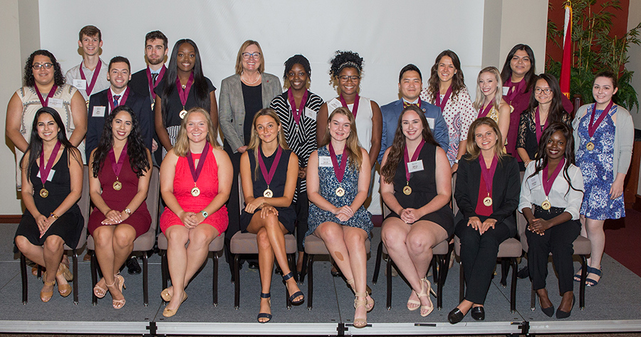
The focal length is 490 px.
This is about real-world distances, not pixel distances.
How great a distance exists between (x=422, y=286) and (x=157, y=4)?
152 inches

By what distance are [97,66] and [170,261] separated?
7.13ft

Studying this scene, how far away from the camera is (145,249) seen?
3391 mm

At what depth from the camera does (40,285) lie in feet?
12.1

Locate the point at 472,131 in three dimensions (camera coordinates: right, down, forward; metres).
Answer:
(1.08, -0.26, 3.53)

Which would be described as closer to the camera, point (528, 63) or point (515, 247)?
point (515, 247)

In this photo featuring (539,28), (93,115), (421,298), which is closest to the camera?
(421,298)

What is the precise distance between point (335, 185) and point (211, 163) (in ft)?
2.91

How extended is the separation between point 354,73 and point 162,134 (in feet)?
5.20

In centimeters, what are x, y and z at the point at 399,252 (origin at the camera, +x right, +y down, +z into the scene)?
(53, 56, 328)

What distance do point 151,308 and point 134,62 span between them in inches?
113

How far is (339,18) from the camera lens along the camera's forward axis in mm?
5285

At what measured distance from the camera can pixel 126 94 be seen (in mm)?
3912

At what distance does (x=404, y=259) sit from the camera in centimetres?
328

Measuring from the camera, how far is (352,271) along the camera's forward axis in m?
3.29

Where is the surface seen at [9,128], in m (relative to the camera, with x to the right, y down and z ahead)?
(-2.48, -0.32, 3.94)

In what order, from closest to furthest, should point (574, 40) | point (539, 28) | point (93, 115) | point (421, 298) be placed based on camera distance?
point (421, 298)
point (93, 115)
point (539, 28)
point (574, 40)

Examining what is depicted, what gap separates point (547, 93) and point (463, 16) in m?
1.92

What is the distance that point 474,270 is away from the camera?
10.6 ft

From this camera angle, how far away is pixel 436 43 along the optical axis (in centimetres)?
538

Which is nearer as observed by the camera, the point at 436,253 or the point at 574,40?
the point at 436,253

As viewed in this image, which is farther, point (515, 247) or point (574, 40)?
point (574, 40)

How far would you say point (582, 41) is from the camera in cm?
589
